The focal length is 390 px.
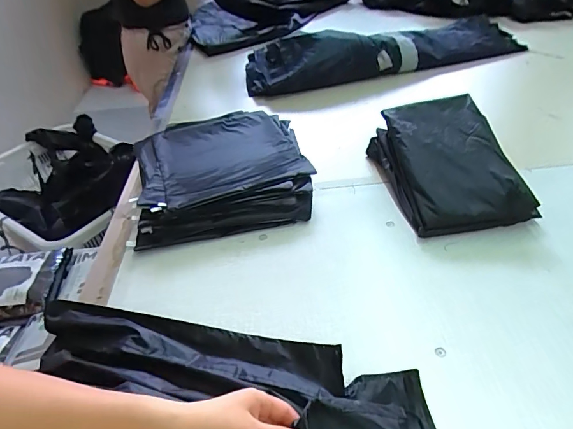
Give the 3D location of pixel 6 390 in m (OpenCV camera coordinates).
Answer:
(-0.225, 0.142, 0.317)

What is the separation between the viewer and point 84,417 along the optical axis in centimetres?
32.5

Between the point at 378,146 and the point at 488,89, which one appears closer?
the point at 378,146

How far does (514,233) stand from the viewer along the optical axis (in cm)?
62.4

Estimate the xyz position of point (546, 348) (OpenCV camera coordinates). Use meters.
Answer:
(0.323, 0.167, 0.479)

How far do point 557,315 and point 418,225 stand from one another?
0.23 meters

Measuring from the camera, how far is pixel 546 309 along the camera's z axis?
20.66 inches

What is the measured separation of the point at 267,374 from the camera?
47.3 cm

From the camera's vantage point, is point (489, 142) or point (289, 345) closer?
point (289, 345)

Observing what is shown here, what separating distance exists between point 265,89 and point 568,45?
38.75 inches

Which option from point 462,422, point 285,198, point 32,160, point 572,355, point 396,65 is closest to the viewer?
point 462,422

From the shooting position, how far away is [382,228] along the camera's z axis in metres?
0.66

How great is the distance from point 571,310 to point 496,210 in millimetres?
174

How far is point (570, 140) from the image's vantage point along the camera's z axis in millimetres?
1239

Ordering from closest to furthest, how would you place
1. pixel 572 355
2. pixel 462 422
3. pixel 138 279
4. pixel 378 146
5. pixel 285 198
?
pixel 462 422, pixel 572 355, pixel 138 279, pixel 285 198, pixel 378 146

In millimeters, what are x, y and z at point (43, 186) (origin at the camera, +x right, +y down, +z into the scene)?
(-1109, -128, 1812)

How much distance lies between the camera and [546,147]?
125.6cm

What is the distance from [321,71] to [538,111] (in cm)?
74.7

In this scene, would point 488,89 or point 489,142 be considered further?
point 488,89

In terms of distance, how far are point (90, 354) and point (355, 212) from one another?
1.490ft

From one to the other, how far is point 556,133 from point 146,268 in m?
1.29

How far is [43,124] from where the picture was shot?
1896 millimetres

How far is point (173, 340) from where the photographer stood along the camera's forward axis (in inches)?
20.27
